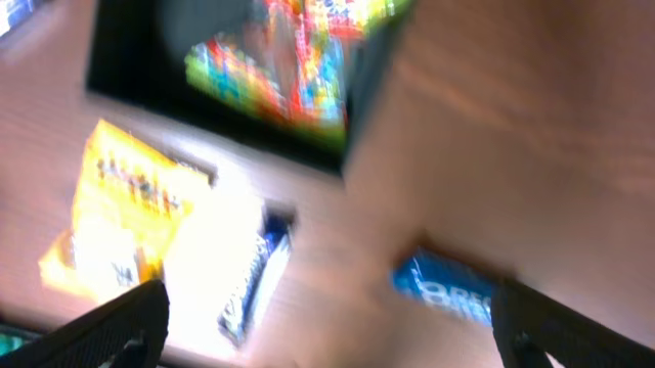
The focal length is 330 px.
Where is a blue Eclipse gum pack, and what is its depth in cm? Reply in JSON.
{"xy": [435, 280], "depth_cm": 33.0}
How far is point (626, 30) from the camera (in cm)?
30.1
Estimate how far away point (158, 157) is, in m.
0.314
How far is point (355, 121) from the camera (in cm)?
30.4
